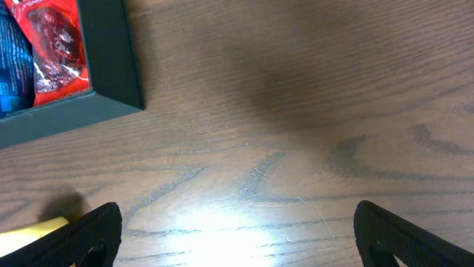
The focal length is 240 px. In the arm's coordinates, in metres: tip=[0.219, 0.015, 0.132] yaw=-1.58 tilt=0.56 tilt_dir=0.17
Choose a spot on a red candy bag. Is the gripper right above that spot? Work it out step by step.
Red candy bag: pixel (47, 18)
Going straight down, the gripper lands at: (251, 185)
Error right in the picture ≈ -0.192 m
Error up in the picture ≈ 0.158 m
Picture right, in the arm's axes = (cos(yaw), sin(yaw)) = (cos(-1.58), sin(-1.58)) = (-0.009, -1.000)
Picture up, in the arm's axes = (-sin(yaw), cos(yaw)) = (1.000, -0.009)
Move = error right × picture right + error up × picture up = -0.192 × (-0.009, -1.000) + 0.158 × (1.000, -0.009) = (0.160, 0.191) m
Target = tip + move = (0.219, 0.015) + (0.160, 0.191) = (0.379, 0.206) m
Distance to move = √(0.160² + 0.191²) = 0.249 m
Lined up (within 0.02 m)? 0.249 ≥ 0.02, so no
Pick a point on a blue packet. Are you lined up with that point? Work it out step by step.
Blue packet: pixel (17, 92)
Going straight down, the gripper lands at: (251, 185)
Error right in the picture ≈ -0.239 m
Error up in the picture ≈ 0.093 m
Picture right, in the arm's axes = (cos(yaw), sin(yaw)) = (cos(-1.58), sin(-1.58)) = (-0.009, -1.000)
Picture up, in the arm's axes = (-sin(yaw), cos(yaw)) = (1.000, -0.009)
Move = error right × picture right + error up × picture up = -0.239 × (-0.009, -1.000) + 0.093 × (1.000, -0.009) = (0.095, 0.238) m
Target = tip + move = (0.219, 0.015) + (0.095, 0.238) = (0.314, 0.253) m
Distance to move = √(0.095² + 0.238²) = 0.256 m
Lined up (within 0.02 m)? 0.256 ≥ 0.02, so no
